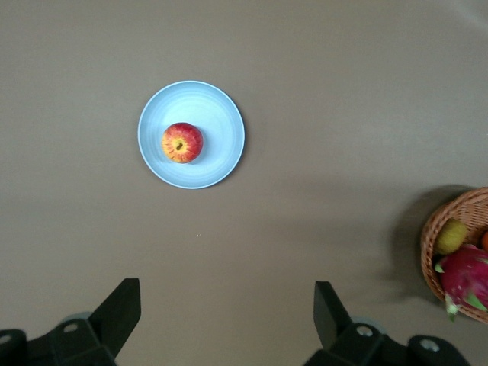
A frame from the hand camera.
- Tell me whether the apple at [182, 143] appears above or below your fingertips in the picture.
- In the picture, the apple at [182, 143] is above the fingertips.
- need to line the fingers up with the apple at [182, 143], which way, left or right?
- Hmm, left.
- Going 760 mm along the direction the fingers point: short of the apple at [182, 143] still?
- no
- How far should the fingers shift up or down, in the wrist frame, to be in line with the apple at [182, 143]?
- Jog 105 mm up.
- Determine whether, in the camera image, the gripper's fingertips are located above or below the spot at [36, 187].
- In the camera image, the gripper's fingertips are below the spot at [36, 187].
